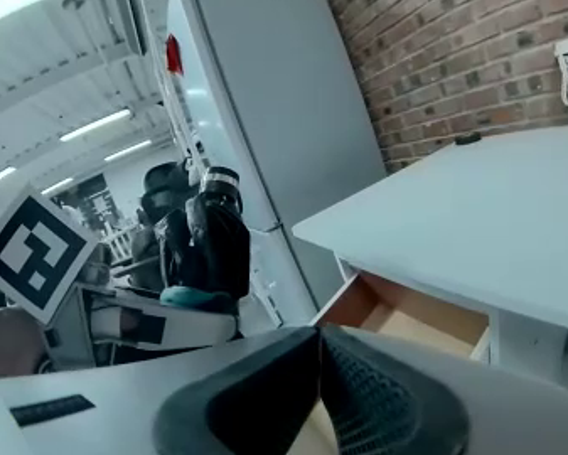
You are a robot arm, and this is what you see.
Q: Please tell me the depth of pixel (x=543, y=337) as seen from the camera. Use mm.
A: Its depth is about 190 millimetres.
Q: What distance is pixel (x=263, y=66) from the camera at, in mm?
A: I'd estimate 685 millimetres.
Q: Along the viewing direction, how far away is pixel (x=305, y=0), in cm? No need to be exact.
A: Close to 70 centimetres.
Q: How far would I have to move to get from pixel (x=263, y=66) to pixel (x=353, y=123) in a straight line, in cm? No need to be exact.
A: About 36 centimetres, straight-line.
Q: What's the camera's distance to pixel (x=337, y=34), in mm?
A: Its depth is about 761 millimetres.
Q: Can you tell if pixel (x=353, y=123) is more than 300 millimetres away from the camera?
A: Yes
